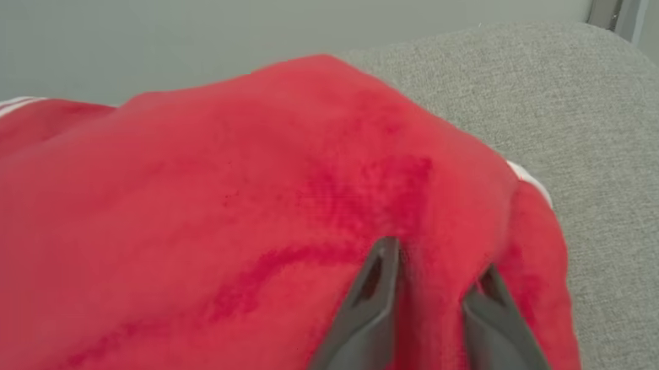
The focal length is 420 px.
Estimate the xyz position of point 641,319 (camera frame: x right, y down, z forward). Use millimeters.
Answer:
(105, 45, 121)

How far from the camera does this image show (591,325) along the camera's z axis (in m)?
0.12

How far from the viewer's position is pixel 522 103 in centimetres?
17.5

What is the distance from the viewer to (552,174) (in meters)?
0.16

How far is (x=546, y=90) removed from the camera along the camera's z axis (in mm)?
177

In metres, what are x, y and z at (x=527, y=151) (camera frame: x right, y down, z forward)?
(0.082, -0.015, 0.164)

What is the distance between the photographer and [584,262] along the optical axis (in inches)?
5.32

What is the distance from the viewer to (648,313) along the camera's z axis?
4.79 inches

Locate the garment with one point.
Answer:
(168, 292)

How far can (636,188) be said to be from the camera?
14.7 cm

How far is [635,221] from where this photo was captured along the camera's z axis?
5.51 inches
